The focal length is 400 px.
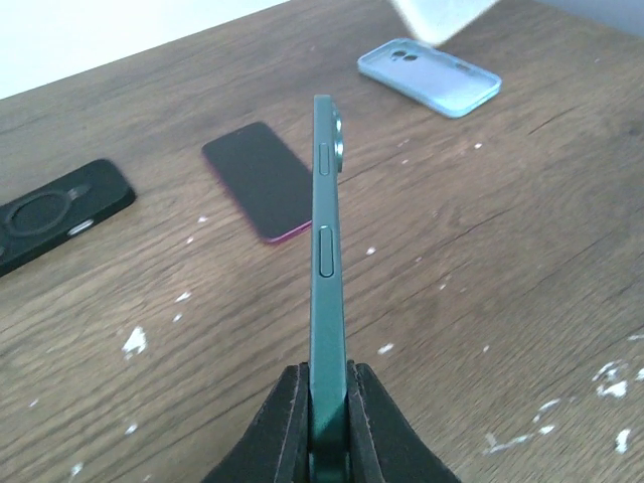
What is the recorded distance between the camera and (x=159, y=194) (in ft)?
1.172

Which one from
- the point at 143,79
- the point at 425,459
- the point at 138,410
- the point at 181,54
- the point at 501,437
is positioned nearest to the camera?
the point at 425,459

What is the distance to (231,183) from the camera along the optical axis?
1.130 feet

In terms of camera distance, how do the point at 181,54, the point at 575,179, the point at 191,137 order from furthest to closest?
the point at 181,54, the point at 191,137, the point at 575,179

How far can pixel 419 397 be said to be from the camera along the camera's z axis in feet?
0.747

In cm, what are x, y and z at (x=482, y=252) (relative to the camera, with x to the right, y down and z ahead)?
(11.4, 0.5, 28.7)

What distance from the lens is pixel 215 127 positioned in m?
0.417

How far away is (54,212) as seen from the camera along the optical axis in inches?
13.27

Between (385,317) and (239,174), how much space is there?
183mm

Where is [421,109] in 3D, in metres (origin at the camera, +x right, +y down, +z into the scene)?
(0.098, -0.139, 0.404)

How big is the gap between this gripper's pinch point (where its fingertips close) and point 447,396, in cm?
15.8

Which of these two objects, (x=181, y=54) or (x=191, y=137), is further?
(x=181, y=54)

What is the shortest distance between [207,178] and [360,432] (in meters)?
0.336

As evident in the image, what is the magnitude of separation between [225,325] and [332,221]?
0.599 feet

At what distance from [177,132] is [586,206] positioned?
1.276 ft

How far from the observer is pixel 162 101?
0.461 m

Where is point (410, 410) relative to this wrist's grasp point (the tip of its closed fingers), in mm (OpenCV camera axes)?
(47, 60, 129)

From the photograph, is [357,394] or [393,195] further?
[393,195]

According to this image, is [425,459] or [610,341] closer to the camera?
[425,459]

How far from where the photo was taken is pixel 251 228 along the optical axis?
321mm

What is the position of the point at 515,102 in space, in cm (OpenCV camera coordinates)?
(19.3, -14.5, 39.8)

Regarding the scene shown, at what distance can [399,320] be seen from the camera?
0.850 ft

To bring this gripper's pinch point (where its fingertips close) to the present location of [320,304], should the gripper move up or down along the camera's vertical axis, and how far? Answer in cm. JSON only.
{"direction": "up", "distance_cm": 2.1}

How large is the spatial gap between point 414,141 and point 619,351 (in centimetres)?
23.3

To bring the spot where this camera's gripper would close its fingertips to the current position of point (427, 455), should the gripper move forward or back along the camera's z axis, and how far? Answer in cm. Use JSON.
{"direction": "back", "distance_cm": 3.8}

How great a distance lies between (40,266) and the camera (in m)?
0.316

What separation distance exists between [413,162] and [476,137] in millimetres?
69
